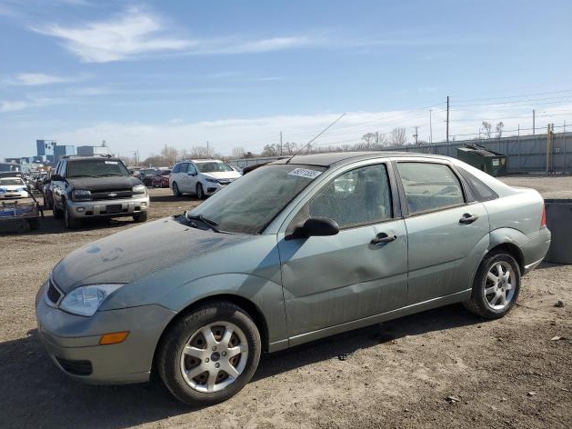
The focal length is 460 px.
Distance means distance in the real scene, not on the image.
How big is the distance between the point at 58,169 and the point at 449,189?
472 inches

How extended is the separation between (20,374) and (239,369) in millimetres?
1842

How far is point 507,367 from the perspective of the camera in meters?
3.56

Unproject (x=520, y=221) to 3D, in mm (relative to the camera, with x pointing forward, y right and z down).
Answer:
(4616, 2338, 68)

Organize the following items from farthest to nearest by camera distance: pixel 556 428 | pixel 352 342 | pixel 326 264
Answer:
pixel 352 342 > pixel 326 264 > pixel 556 428

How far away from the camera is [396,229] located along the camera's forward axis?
3.82 metres

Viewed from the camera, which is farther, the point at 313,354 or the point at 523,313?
the point at 523,313

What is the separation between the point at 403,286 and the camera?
3.85 meters

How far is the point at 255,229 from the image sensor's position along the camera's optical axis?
3.45 meters

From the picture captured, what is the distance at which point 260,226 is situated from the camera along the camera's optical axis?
136 inches

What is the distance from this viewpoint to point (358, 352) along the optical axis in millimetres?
3925

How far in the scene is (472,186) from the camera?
4470 mm

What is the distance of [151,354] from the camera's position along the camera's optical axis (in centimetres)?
294

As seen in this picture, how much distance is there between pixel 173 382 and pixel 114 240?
4.86 ft

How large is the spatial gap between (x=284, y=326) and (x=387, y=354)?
1056 mm

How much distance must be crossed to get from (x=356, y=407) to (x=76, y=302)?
196 cm

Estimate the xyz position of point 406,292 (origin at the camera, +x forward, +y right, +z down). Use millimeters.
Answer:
(3881, 1006, 651)

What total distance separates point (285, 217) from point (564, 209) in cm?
483

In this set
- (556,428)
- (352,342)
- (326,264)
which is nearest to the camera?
(556,428)

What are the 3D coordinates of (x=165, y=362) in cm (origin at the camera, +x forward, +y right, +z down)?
(296, -77, 94)

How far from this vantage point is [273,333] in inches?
131

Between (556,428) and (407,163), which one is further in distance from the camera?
(407,163)

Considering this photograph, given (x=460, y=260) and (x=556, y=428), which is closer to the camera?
(x=556, y=428)
